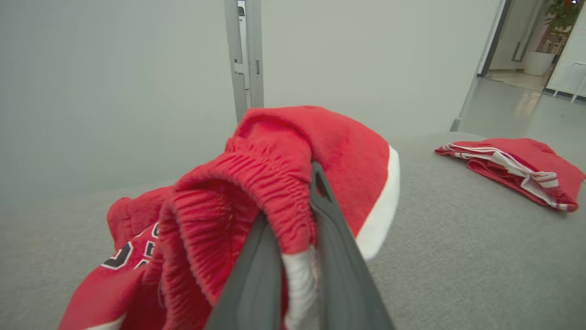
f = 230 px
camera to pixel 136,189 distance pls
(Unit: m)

Approximately 0.322 m

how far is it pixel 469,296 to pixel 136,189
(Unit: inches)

Approximately 16.4 in

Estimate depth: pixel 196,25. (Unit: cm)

Approximately 50.6 cm

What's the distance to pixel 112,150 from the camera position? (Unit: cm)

Approximately 56.0 cm

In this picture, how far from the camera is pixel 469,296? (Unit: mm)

Approximately 192 mm

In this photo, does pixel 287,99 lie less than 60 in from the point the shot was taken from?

Yes

